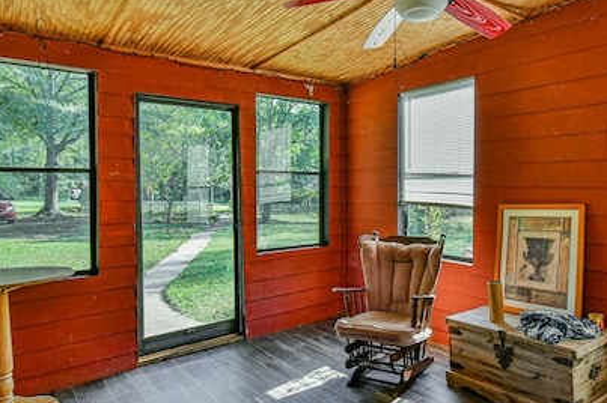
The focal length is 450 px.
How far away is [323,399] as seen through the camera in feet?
10.3

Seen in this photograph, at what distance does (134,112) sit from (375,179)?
2342 millimetres

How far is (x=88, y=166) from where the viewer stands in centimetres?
369

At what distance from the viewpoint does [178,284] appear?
4175 millimetres

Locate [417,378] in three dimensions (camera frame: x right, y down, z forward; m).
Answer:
(0.88, 1.34, 3.37)

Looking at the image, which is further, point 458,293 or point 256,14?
point 458,293

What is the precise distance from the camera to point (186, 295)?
422 centimetres

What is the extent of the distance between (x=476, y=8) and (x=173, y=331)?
11.5 ft

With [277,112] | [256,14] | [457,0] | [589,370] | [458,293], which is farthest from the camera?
[277,112]

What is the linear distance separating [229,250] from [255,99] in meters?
1.47

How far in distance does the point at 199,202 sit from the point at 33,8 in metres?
1.87

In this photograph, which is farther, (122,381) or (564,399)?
(122,381)

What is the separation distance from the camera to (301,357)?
392cm

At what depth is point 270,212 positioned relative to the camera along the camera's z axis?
463cm

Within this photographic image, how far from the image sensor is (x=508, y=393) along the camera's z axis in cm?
281

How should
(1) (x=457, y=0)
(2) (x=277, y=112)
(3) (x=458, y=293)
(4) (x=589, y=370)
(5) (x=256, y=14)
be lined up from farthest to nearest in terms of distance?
(2) (x=277, y=112) → (3) (x=458, y=293) → (5) (x=256, y=14) → (4) (x=589, y=370) → (1) (x=457, y=0)

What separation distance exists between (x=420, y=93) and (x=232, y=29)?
1.80 m

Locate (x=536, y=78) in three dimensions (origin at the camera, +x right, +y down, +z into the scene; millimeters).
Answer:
(1752, -920, 3212)

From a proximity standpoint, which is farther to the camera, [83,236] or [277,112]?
[277,112]

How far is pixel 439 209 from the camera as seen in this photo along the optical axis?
409 centimetres

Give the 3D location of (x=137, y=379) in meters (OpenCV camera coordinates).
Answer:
(-1.25, 1.37, 3.65)

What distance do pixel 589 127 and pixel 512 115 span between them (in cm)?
59

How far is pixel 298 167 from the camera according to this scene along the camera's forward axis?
4842 millimetres
